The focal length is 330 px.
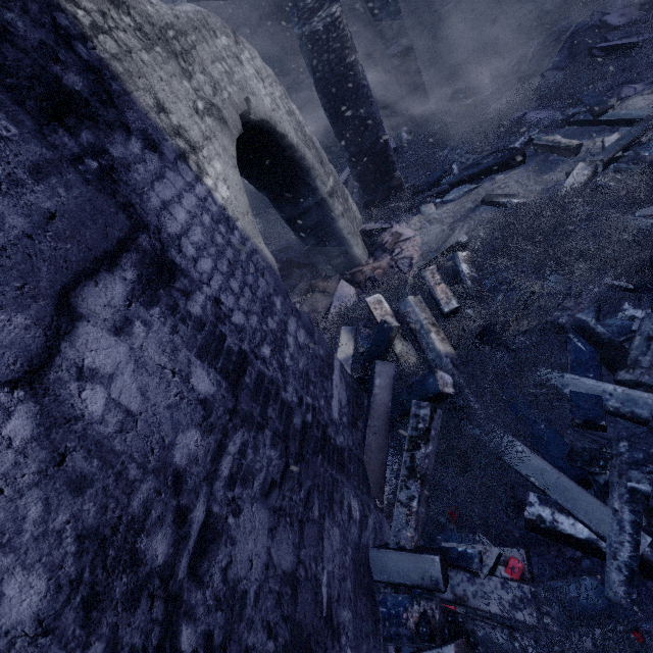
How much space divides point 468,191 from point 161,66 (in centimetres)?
528

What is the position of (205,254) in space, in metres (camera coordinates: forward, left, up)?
(1.92, 0.71, 0.42)

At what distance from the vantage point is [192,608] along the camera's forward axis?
1.22m

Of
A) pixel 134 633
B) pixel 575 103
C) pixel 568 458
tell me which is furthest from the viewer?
pixel 575 103

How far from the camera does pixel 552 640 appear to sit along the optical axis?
1.84 m

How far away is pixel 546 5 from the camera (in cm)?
866

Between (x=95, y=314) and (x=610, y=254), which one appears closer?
(x=95, y=314)

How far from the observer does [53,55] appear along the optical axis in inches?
56.5

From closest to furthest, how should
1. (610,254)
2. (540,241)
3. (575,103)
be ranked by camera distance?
1. (610,254)
2. (540,241)
3. (575,103)

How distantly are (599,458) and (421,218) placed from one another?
4.73 metres

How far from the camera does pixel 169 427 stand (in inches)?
52.8

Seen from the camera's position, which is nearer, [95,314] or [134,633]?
[134,633]

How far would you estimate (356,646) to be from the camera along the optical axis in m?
1.97

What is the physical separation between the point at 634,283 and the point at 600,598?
260 cm

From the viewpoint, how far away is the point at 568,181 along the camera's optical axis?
4504mm

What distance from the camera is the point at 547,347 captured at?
3.03m

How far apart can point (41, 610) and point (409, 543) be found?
7.57ft

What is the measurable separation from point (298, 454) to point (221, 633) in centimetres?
95

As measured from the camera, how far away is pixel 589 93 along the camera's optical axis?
226 inches

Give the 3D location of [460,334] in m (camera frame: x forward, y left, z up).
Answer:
(3.47, -1.43, -0.08)

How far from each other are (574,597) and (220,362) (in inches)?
100

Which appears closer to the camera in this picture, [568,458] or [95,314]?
[95,314]

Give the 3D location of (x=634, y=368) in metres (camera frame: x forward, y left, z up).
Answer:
(2.58, -2.43, -0.33)
